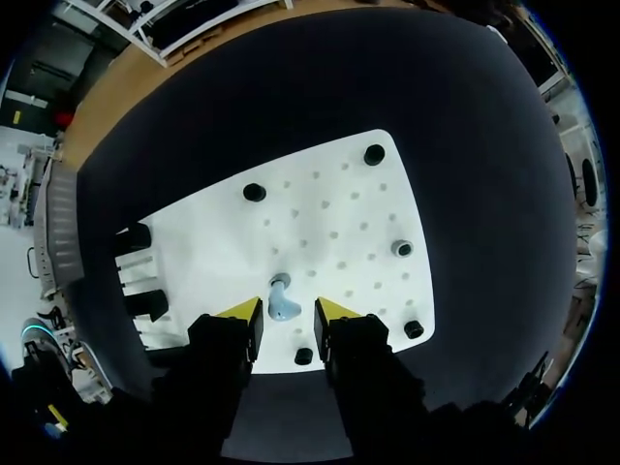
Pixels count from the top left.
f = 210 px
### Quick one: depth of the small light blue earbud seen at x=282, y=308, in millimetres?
101 mm

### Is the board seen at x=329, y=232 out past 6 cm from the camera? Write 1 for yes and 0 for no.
1

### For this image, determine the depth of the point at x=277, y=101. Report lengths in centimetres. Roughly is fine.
14 cm

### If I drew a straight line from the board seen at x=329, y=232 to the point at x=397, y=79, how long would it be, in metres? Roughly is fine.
0.14 m

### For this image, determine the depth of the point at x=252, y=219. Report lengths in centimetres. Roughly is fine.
14 cm

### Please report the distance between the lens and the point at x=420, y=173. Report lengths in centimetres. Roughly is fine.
12 cm

